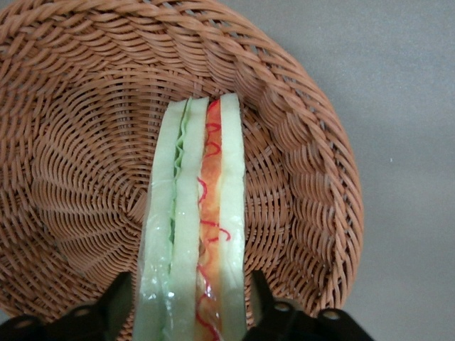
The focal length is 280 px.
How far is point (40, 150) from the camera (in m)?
0.218
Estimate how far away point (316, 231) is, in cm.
17.3
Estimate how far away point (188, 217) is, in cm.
13.6
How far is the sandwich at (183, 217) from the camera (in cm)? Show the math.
True size ≈ 5.0 cm
Edges: (146, 217), (244, 217)
Size in the image = 244 − 146 = 98 px
Depth = focal length × true size ÷ size in the image = 280 × 5.0 ÷ 98 = 14.3 cm
